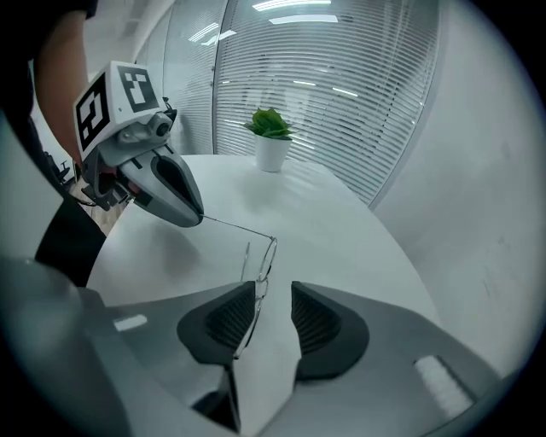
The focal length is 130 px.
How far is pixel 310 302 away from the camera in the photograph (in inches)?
3.12

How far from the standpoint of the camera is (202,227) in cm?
19.1

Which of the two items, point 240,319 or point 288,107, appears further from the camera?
point 288,107

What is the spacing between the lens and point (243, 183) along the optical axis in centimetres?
30.3

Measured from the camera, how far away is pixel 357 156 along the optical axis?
1.528ft

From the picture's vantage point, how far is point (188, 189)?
0.483 feet

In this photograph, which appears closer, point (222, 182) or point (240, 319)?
point (240, 319)

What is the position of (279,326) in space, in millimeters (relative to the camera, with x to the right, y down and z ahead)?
(7, 117, 114)

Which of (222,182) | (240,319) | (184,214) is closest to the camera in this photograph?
(240,319)

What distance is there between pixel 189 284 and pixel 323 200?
315 mm

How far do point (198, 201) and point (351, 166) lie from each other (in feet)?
1.965

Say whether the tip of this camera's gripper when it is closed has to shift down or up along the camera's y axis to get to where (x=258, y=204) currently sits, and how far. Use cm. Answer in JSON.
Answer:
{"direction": "up", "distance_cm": 7.8}

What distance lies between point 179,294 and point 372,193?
70.9cm

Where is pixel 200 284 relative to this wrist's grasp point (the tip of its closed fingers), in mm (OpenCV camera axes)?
(-80, 27, 24)

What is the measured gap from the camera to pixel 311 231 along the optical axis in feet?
0.739

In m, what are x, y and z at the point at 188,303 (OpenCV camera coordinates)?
(-0.050, 0.052, 0.061)

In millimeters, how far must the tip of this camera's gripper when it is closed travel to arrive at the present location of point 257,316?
56

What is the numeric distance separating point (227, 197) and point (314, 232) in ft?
0.603

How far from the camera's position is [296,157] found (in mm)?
627

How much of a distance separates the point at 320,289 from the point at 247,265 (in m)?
0.101

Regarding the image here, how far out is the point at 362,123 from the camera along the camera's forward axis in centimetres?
38.2

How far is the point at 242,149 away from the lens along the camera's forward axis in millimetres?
789

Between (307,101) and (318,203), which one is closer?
(318,203)

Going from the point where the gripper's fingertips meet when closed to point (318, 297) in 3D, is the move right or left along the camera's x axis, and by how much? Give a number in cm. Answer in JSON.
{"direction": "right", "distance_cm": 3.8}

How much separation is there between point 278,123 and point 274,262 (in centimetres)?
30.3

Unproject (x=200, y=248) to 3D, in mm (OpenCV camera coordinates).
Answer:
(-101, 45, 164)

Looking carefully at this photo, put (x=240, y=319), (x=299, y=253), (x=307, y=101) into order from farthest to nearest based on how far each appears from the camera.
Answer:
(x=307, y=101) > (x=299, y=253) > (x=240, y=319)
